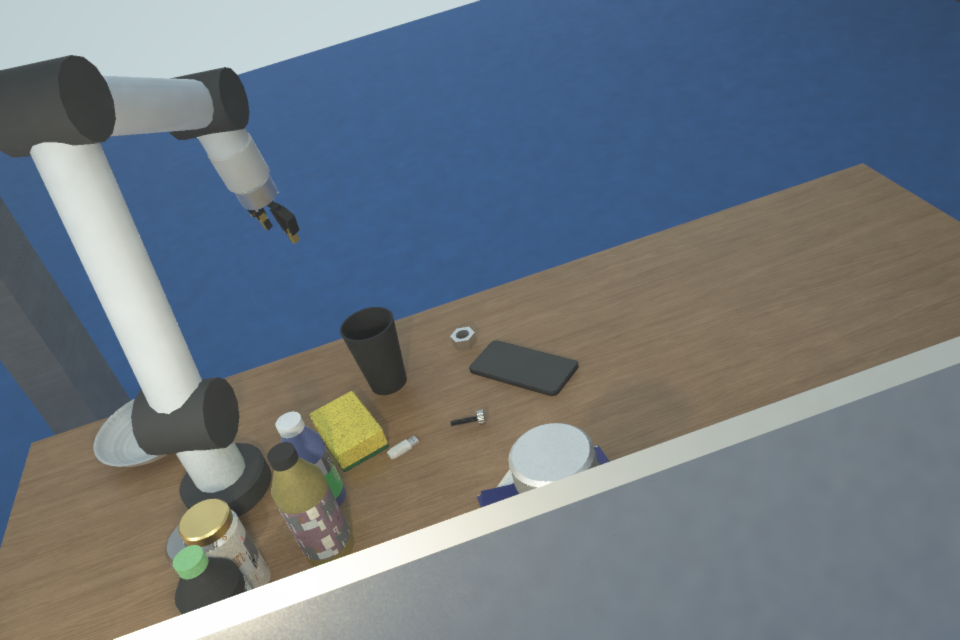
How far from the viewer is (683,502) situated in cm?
50.4

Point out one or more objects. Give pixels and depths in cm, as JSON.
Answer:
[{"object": "can", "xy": [550, 455], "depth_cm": 79.6}, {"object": "bolt", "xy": [470, 419], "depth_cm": 106.1}]

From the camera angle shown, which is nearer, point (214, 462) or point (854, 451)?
point (854, 451)

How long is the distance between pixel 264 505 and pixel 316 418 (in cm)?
13.0

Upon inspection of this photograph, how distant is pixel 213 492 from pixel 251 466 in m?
0.055

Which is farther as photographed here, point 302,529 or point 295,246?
point 295,246

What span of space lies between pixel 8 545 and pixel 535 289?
2.667 ft

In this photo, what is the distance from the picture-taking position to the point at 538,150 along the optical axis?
10.996ft

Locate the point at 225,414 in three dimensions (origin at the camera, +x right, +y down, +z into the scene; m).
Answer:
(-0.307, 0.114, 0.990)

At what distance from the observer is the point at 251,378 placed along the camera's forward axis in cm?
125.9

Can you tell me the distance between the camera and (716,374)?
1044mm

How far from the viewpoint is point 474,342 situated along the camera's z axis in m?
1.203

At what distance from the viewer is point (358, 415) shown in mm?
1081

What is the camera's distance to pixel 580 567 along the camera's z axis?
51.3 centimetres

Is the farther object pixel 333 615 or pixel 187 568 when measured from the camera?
pixel 187 568

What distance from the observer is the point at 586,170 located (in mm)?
3125

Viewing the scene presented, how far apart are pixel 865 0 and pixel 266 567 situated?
398.6 centimetres

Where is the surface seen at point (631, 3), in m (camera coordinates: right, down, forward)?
(0.841, -1.758, 4.554)
